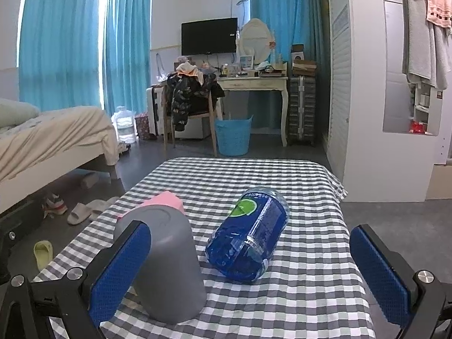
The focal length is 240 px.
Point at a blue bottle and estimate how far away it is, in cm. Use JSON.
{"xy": [241, 248], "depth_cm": 21.7}
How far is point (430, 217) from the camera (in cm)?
109.0
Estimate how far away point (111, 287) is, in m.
0.066
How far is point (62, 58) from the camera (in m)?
2.336
